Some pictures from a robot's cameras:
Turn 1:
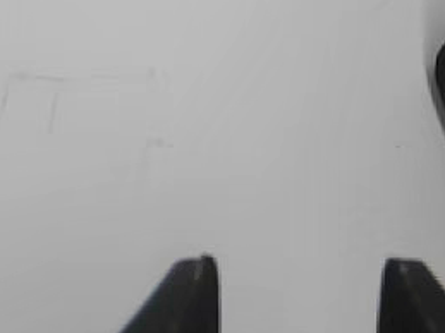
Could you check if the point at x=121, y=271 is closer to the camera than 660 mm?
yes
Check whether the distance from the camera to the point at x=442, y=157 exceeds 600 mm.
no
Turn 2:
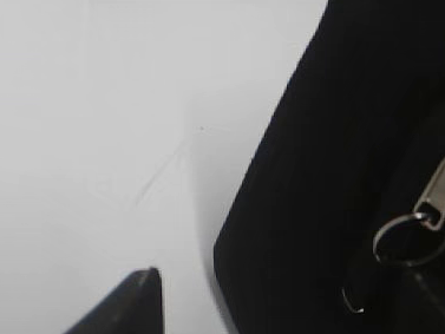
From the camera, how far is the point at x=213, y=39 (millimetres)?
445 mm
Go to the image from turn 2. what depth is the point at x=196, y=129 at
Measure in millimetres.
364 mm
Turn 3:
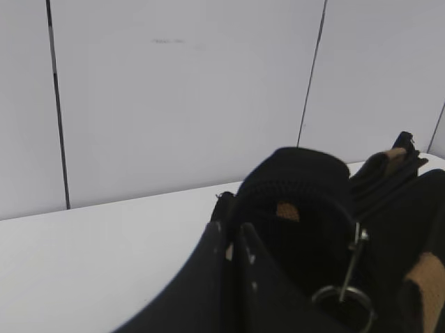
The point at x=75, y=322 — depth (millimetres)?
324 mm
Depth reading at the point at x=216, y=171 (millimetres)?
586 mm
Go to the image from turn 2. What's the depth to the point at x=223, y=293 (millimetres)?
269 mm
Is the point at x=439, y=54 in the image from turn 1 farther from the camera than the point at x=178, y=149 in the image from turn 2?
yes
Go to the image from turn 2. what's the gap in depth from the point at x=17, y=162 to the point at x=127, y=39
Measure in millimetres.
109 mm
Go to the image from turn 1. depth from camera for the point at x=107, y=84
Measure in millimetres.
470 mm
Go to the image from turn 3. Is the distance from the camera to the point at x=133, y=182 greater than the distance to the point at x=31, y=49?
yes
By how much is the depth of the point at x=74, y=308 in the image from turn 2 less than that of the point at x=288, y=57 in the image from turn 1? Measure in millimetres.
236 mm
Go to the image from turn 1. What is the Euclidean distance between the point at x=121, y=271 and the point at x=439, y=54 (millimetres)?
229 mm
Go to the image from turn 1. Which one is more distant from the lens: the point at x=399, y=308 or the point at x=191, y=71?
the point at x=191, y=71
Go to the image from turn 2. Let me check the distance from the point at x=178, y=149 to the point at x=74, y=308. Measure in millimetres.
120 mm
